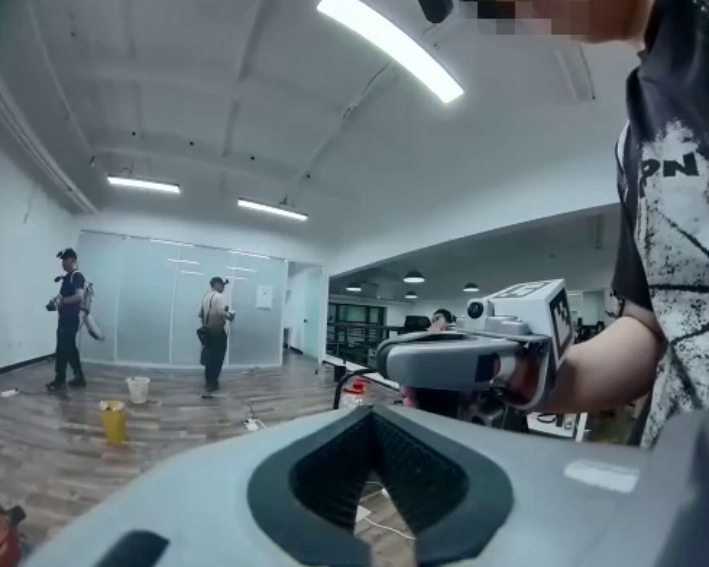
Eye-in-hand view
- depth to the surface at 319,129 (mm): 3009
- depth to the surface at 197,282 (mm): 3876
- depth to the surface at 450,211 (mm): 2870
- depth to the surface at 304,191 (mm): 4396
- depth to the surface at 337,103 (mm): 2543
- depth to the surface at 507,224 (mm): 2199
